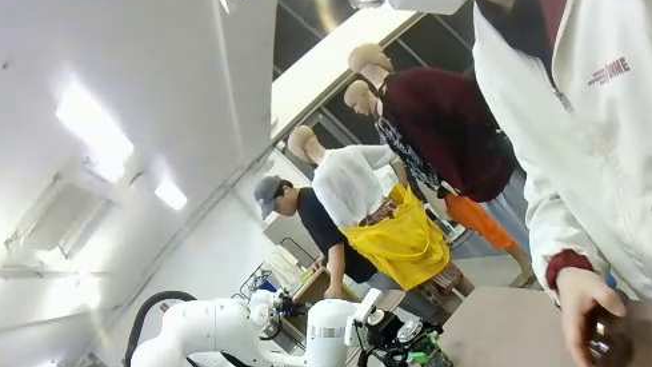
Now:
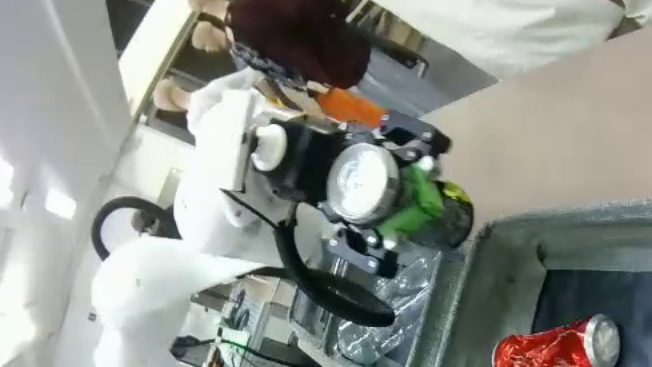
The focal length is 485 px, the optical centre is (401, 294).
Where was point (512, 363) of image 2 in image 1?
out of view
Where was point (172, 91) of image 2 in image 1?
[308, 140]
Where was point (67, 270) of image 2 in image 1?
[156, 256]
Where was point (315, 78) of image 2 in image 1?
[449, 180]
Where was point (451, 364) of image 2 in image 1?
out of view
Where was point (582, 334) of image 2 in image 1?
out of view
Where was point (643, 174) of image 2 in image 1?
out of view
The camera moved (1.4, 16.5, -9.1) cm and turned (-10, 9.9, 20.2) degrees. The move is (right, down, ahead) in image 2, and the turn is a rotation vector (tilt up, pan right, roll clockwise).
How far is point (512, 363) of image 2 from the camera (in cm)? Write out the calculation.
Same point in image 1: out of view, so can't triangulate
Estimated depth ≈ 46.3 cm
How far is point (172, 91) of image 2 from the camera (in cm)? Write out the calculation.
Same point in image 1: (308, 140)
Lens distortion: too large to triangulate
Estimated depth ≈ 221.7 cm
